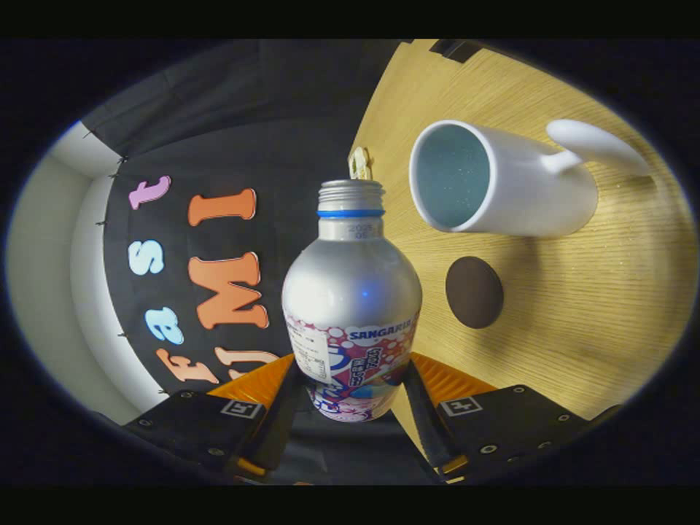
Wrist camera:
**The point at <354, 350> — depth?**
About 3.5 in

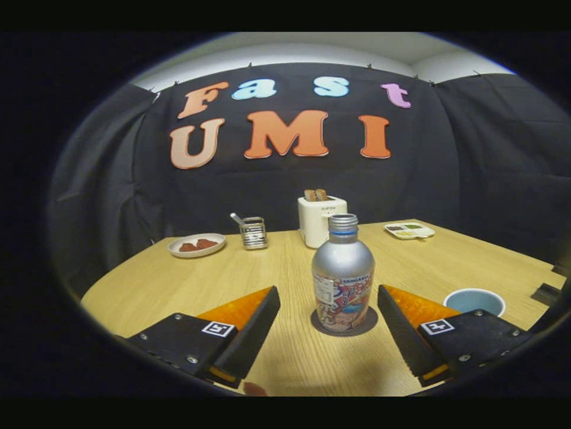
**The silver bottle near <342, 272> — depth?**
About 6.7 in

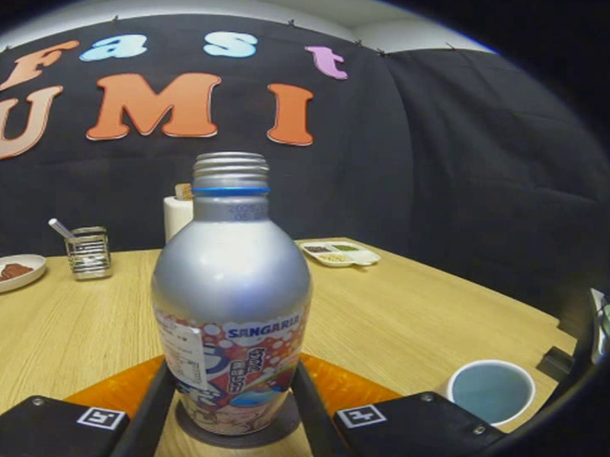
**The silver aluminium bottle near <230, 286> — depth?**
About 3.2 in

